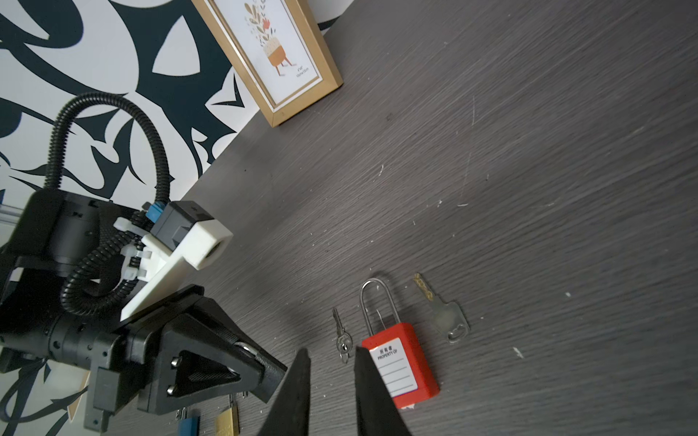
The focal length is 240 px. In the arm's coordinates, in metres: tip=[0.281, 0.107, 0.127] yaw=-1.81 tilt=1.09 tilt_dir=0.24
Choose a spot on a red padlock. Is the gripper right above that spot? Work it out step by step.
Red padlock: pixel (393, 347)
Going straight down, the gripper lands at: (440, 351)
Offset right in the image ≈ -0.024 m
Offset up in the image ≈ 0.003 m
Image right, in the arm's axes = (cos(yaw), sin(yaw)) = (cos(-1.81), sin(-1.81)) = (-0.237, -0.972)
Image up, in the arm's axes = (-sin(yaw), cos(yaw)) = (0.972, -0.237)
Move = offset right × image right + offset up × image up = -0.024 × (-0.237, -0.972) + 0.003 × (0.972, -0.237) = (0.009, 0.023) m
Target = tip + move = (0.281, 0.107) + (0.009, 0.023) = (0.290, 0.130) m
Distance to move = √(0.009² + 0.023²) = 0.025 m
Lined up (within 0.02 m)? 0.025 ≥ 0.02, so no
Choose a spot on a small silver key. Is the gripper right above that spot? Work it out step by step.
Small silver key: pixel (449, 321)
Going straight down, the gripper lands at: (440, 351)
Offset right in the image ≈ 0.011 m
Offset up in the image ≈ 0.018 m
Image right, in the arm's axes = (cos(yaw), sin(yaw)) = (cos(-1.81), sin(-1.81)) = (-0.237, -0.972)
Image up, in the arm's axes = (-sin(yaw), cos(yaw)) = (0.972, -0.237)
Move = offset right × image right + offset up × image up = 0.011 × (-0.237, -0.972) + 0.018 × (0.972, -0.237) = (0.015, -0.015) m
Target = tip + move = (0.281, 0.107) + (0.015, -0.015) = (0.296, 0.092) m
Distance to move = √(0.015² + (-0.015)²) = 0.021 m
Lined up (within 0.02 m)? 0.021 ≥ 0.02, so no
